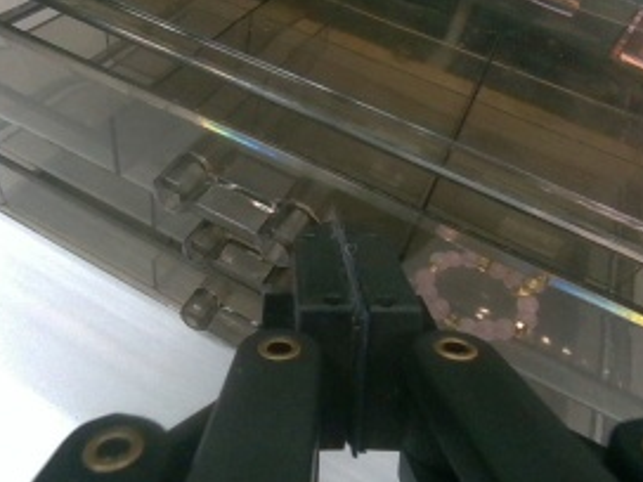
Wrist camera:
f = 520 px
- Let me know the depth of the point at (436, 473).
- Close to 2.8 inches.
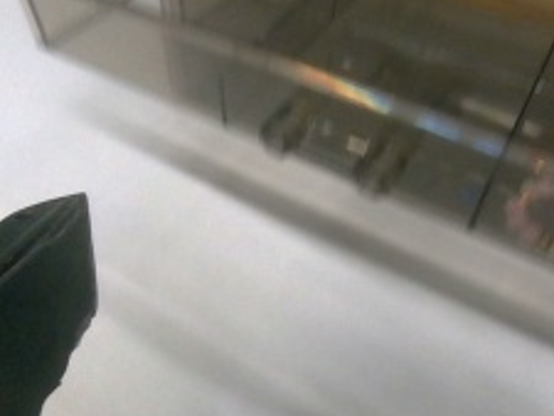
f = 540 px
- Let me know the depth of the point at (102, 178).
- Close to 9.3 inches.
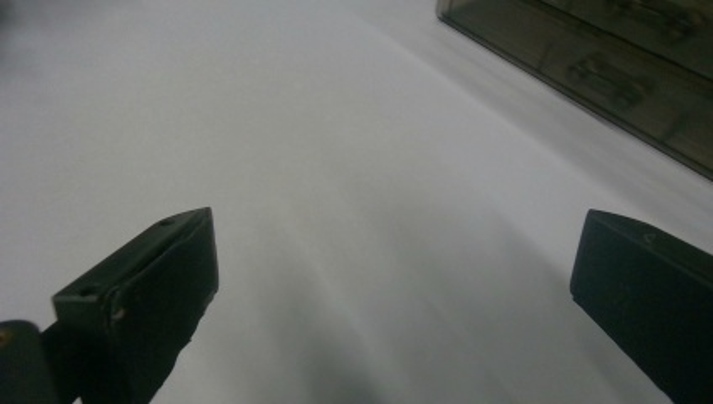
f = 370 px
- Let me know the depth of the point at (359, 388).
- Close to 4.9 inches.
